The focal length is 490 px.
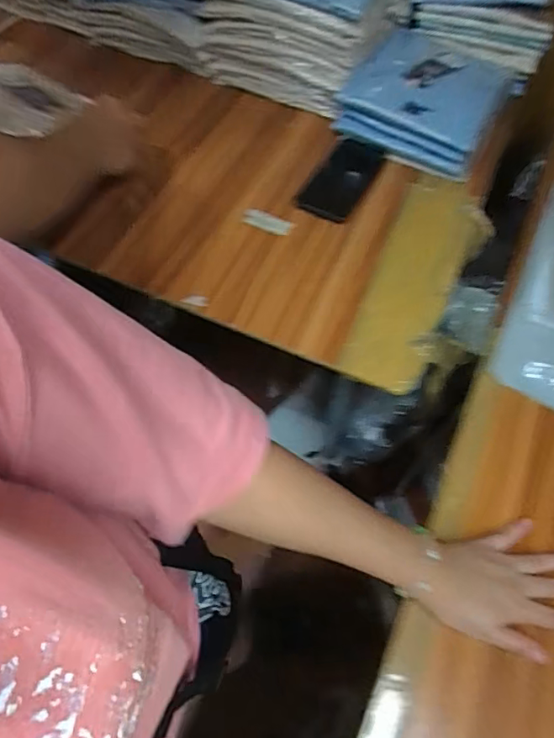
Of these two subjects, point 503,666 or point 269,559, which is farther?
point 269,559

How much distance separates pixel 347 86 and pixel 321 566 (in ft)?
3.516

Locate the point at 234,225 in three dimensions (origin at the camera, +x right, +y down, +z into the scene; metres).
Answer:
(-0.059, -0.201, 0.689)

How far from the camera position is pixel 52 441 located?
0.220 metres

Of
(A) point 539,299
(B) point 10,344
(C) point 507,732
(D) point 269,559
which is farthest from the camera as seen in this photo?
(D) point 269,559

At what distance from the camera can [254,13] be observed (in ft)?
2.434

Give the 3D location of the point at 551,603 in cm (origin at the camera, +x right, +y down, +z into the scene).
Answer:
(24.4, 20.9, 43.7)

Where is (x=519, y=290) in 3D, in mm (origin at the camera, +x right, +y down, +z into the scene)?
(315, -102, 633)

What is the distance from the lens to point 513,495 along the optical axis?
1.607 feet

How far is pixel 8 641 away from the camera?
0.547ft

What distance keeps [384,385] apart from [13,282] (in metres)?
0.445

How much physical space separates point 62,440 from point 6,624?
0.257 ft

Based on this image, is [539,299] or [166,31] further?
[166,31]

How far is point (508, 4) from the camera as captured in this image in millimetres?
779

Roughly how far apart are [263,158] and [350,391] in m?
0.397

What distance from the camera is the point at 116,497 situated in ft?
0.858

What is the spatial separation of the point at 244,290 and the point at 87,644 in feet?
1.659

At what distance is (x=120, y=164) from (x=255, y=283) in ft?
0.836

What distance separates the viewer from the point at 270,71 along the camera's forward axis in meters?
0.811

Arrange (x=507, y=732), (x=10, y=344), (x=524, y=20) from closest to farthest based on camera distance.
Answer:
(x=10, y=344)
(x=507, y=732)
(x=524, y=20)

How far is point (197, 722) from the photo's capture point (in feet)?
3.747

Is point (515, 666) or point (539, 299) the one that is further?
point (539, 299)

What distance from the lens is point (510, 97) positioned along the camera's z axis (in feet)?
2.788
